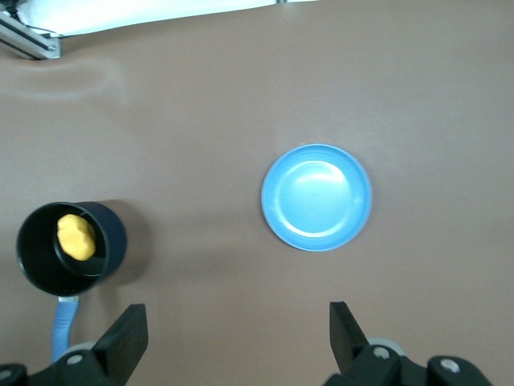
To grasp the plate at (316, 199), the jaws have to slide right.
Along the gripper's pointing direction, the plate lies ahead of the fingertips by 0.42 metres.
